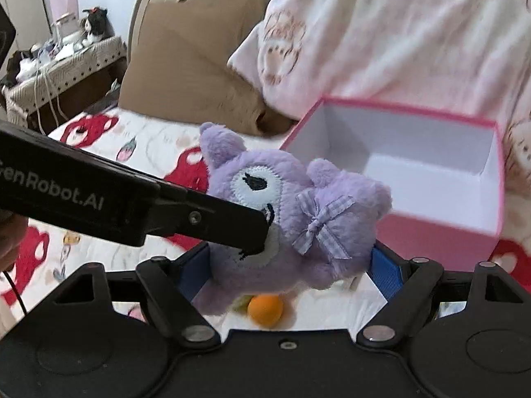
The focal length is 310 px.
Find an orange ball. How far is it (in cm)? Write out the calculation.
Location: (266, 308)
Edges: (246, 311), (284, 311)
Apparent size = 284 - 246 = 38 px
Actual size ~ 4.3 cm
Distance from the camera = focal length * actual size / apparent size = 310 * 4.3 / 38 = 35.1 cm
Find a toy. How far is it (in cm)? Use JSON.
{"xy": [291, 220], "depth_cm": 12.9}
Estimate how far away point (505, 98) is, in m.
0.364
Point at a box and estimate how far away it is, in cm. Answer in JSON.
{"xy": [439, 233], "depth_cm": 28.3}
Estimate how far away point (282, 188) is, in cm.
13.4
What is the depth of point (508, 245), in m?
0.338
